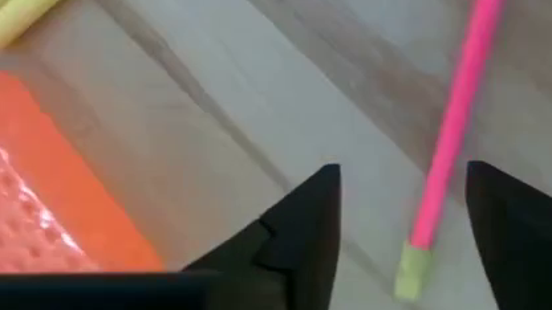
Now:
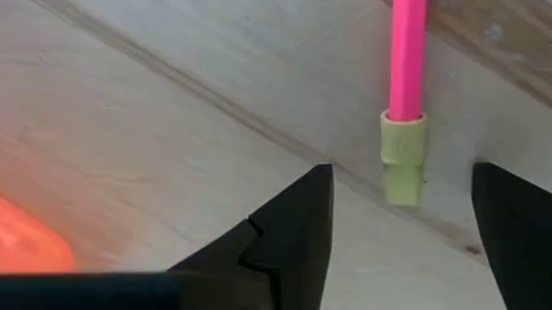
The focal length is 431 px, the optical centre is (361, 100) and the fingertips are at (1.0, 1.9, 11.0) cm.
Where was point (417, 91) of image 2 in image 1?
[430, 227]
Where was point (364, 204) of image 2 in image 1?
[377, 290]
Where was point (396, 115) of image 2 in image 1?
[415, 243]
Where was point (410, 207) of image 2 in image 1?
[411, 301]
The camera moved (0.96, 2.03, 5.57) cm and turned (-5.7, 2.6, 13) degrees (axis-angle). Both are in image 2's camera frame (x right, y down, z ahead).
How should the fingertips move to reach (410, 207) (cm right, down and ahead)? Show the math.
Match in image 1: (411, 301)
Lens distortion: too large to triangulate
Depth by eye ~ 10.7 cm
Right of the camera = (x - centre x) * depth / focal length = (410 - 361) * 10.7 / 431 = 1.2 cm
Down from the camera = (y - centre y) * depth / focal length = (207 - 100) * 10.7 / 431 = 2.7 cm
Offset = (right, down, depth) - fingertips = (1.2, 2.7, 10.7) - (1.0, 1.9, 11.0) = (0.2, 0.8, -0.3) cm
Between the fingers? yes
